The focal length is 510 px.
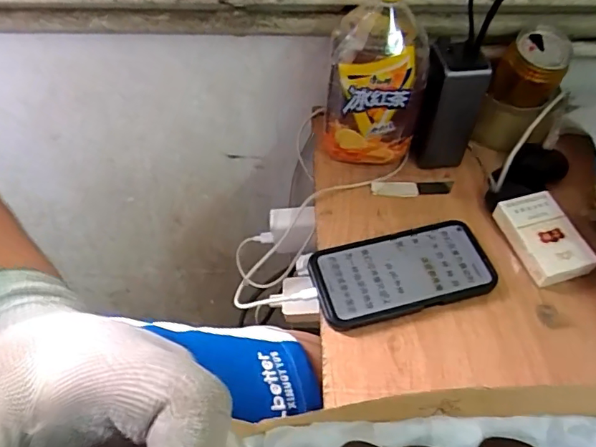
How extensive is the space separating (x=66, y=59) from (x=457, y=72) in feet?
1.422

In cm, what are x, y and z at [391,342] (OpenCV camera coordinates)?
(8.0, 10.2, 43.7)

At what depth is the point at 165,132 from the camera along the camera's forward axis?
0.699 m

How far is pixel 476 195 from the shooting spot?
53.9 centimetres

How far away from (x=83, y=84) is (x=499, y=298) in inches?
21.03

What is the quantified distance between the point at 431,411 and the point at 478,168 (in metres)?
0.297

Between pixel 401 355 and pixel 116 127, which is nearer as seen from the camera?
pixel 401 355

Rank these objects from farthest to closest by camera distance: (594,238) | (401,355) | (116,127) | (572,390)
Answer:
1. (116,127)
2. (594,238)
3. (401,355)
4. (572,390)

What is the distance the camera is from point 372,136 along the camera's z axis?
534 mm

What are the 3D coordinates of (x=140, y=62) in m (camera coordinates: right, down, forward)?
(-0.183, -0.187, 0.594)

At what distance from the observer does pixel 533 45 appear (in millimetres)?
532

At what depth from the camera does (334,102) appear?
50.7 cm

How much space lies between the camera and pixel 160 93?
0.640 metres

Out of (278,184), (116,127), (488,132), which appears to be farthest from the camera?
(278,184)

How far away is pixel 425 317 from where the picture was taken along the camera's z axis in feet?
1.494

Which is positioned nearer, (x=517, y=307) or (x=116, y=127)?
(x=517, y=307)

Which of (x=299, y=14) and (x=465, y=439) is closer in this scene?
(x=465, y=439)

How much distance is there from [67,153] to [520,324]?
24.36 inches

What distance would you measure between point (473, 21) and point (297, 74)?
20.5cm

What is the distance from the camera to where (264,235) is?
2.022 feet

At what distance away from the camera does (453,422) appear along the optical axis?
374 mm

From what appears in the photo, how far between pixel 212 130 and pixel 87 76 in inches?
6.48

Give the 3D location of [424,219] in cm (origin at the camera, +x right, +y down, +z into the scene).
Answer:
(13.0, -0.4, 52.1)
